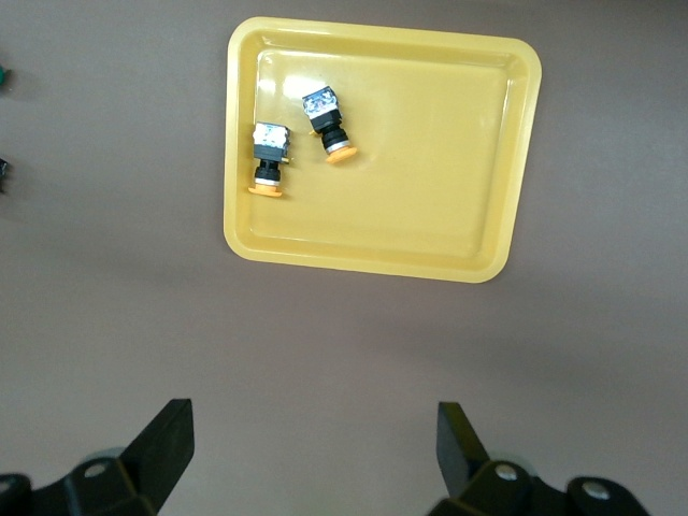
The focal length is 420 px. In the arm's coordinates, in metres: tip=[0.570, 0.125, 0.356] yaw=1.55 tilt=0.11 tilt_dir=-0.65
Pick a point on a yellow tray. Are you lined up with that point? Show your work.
Yellow tray: at (438, 104)
Going straight down, the gripper lands at: (353, 249)
Offset right in the image ≈ 0.097 m
Offset up in the image ≈ 0.166 m
Image right, in the arm's axes = (cos(yaw), sin(yaw)) = (cos(1.55), sin(1.55)) = (0.021, 1.000)
Image up, in the arm's axes = (-sin(yaw), cos(yaw)) = (-1.000, 0.021)
Move = offset right * image right + offset up * image up = 0.097 * (0.021, 1.000) + 0.166 * (-1.000, 0.021) = (-0.164, 0.100) m
New position = tip + move = (0.570, 0.125) + (-0.164, 0.100) = (0.406, 0.225) m
Length of the move = sqrt((-0.164)^2 + 0.100^2) = 0.192 m
Lined up (within 0.02 m)? 0.192 >= 0.02, so no
